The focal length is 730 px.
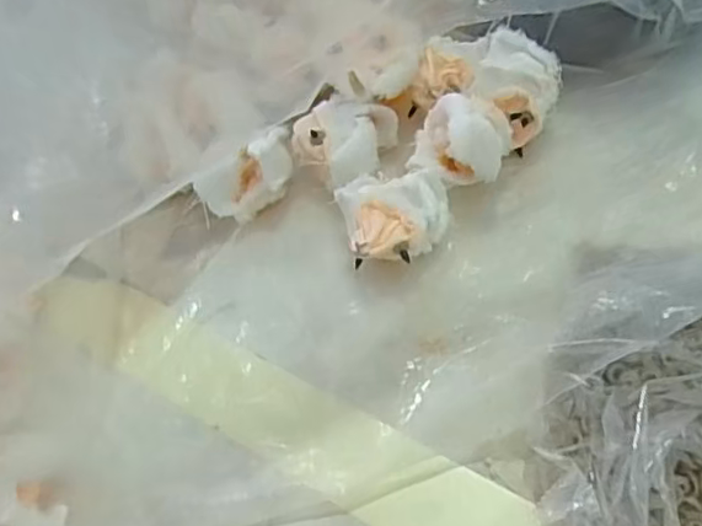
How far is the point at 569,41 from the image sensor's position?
1.387 ft

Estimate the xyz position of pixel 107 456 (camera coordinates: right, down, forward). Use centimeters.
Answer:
(-11.9, 9.5, 35.8)

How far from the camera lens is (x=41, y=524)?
325 millimetres

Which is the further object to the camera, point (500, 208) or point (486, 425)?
point (500, 208)

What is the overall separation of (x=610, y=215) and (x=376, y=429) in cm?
16.1

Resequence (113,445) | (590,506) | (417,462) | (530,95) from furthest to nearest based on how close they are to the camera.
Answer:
1. (530,95)
2. (113,445)
3. (417,462)
4. (590,506)

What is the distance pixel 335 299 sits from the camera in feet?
1.274

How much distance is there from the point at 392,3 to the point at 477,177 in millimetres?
144

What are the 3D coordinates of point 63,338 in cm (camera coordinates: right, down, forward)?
(-15.8, 4.2, 40.3)

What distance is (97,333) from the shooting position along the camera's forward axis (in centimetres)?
40.5

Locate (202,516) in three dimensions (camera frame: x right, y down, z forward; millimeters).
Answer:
(-68, 117, 336)

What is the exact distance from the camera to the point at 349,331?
0.374 metres

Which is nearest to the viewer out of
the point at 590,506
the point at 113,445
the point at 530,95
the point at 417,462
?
the point at 590,506

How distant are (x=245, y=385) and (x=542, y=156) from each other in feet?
0.702

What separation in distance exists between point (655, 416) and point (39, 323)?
1.042ft

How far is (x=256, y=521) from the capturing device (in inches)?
12.98

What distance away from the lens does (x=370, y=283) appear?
389 mm

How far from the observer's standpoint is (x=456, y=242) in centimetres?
39.6

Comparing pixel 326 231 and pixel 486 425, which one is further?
pixel 326 231

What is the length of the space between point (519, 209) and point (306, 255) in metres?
0.121

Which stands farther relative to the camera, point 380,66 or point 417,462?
point 380,66

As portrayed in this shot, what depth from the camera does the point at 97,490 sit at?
347mm

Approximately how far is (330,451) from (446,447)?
0.054 metres
